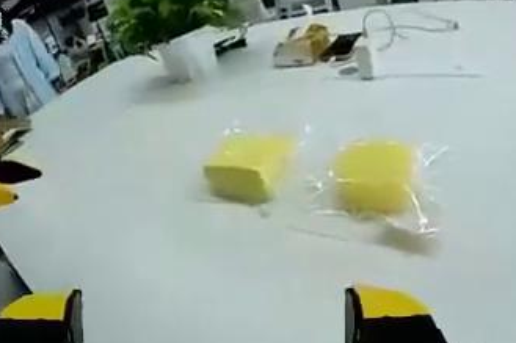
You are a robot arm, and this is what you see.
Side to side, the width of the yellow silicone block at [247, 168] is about 8.7 centimetres.
